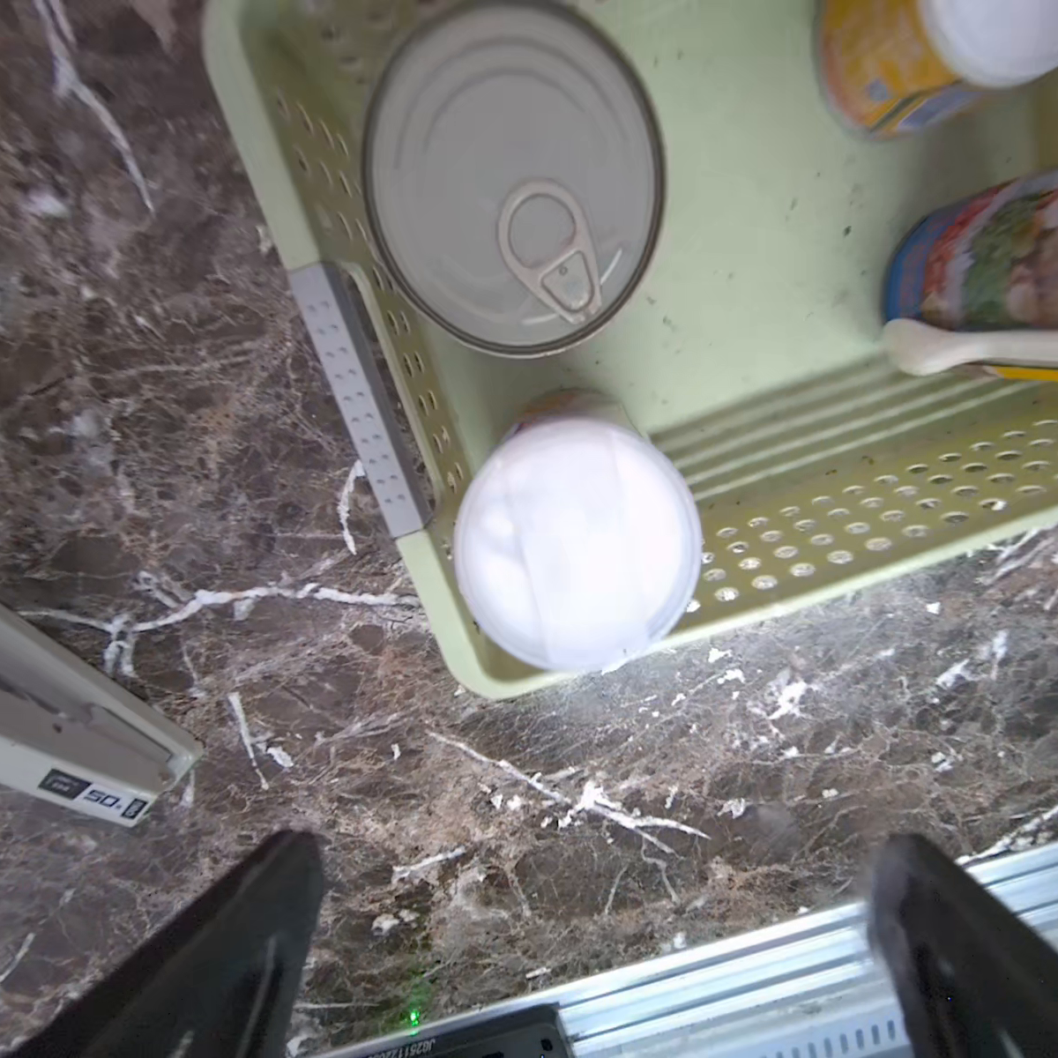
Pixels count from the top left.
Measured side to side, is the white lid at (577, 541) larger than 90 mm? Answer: No.
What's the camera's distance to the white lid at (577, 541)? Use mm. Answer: 155 mm.
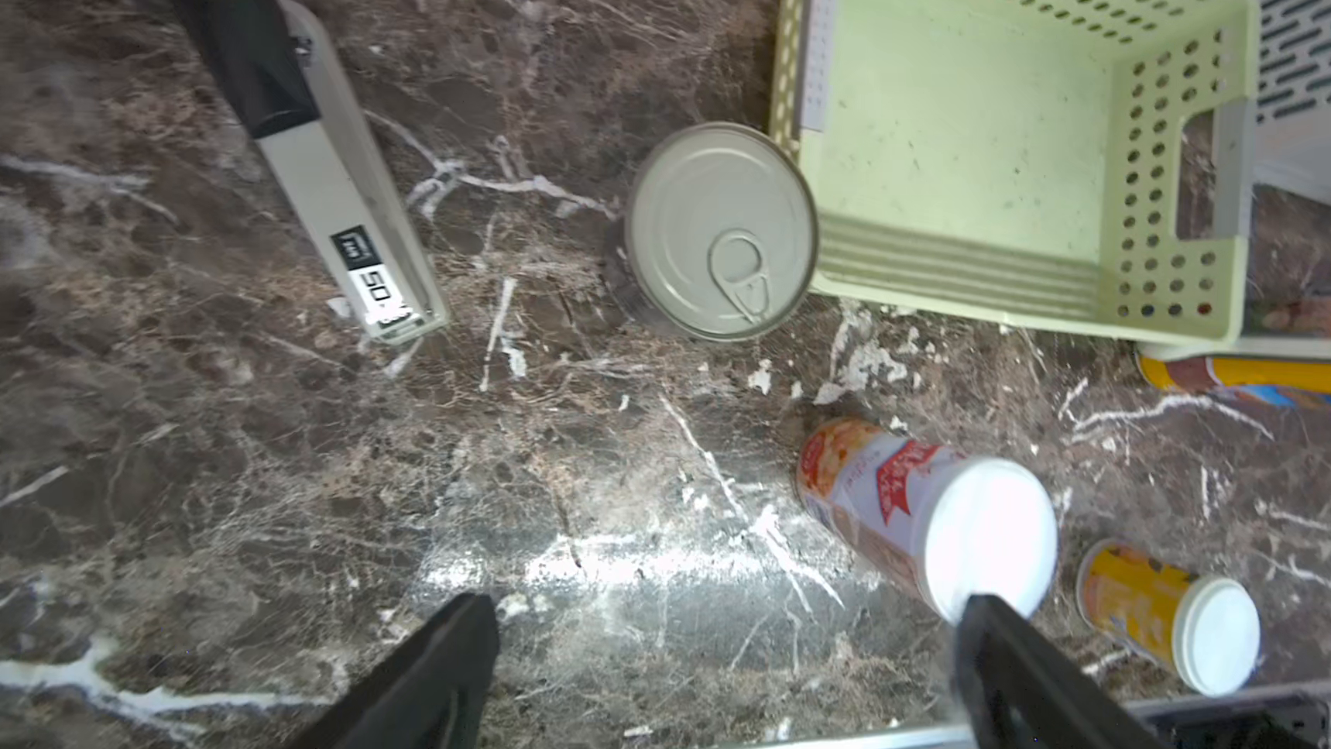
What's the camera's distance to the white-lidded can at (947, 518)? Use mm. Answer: 203 mm.
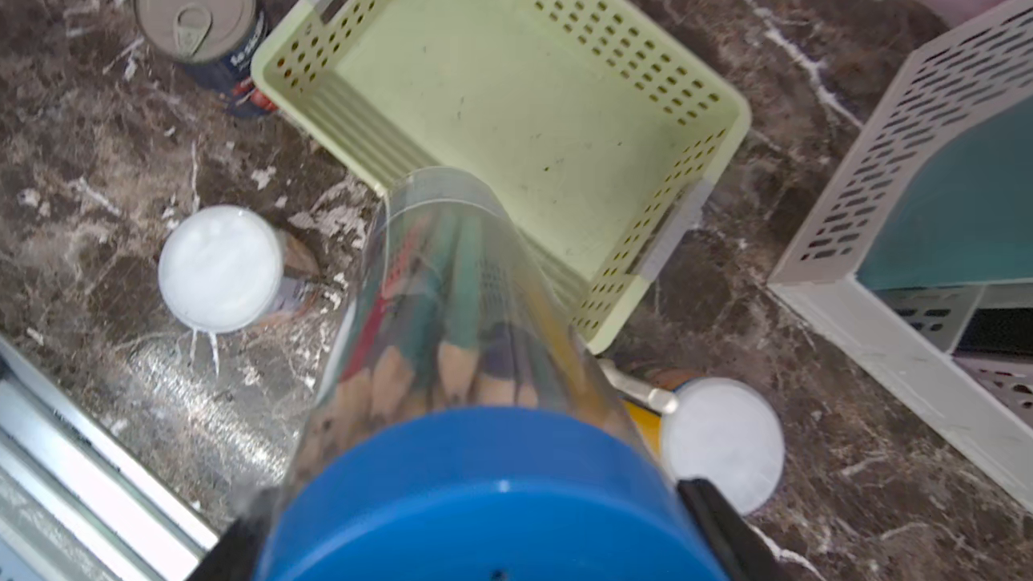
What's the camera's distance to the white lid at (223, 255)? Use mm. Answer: 303 mm.
